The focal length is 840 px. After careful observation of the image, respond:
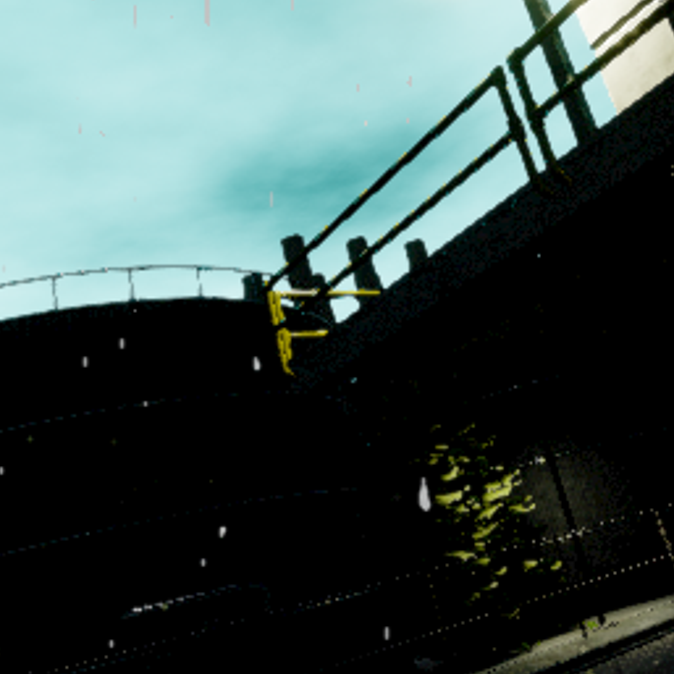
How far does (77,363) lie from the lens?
24.0 meters

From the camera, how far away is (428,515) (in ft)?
95.1

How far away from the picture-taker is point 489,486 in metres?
32.1

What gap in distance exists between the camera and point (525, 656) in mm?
26257

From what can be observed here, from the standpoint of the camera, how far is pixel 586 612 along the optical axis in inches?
1290

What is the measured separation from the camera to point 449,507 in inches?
1136

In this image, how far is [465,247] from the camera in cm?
640
